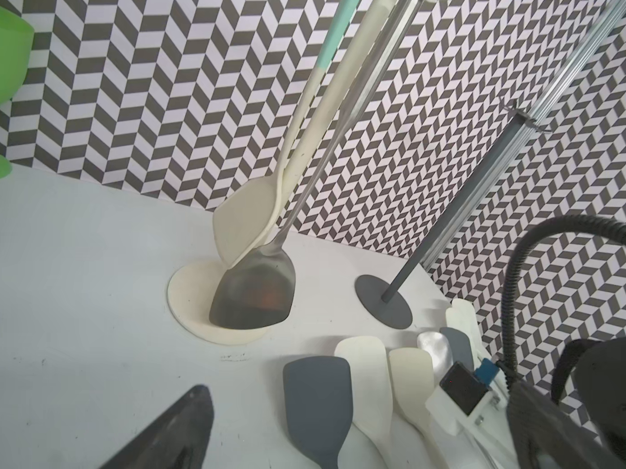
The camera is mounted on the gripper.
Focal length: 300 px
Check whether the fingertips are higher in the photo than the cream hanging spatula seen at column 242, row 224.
No.
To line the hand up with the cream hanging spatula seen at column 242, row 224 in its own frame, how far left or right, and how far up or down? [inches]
It's 4.3 inches to the left and 2.8 inches down in the gripper's frame.
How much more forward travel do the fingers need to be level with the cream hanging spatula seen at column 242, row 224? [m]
Looks like 0.232 meters.
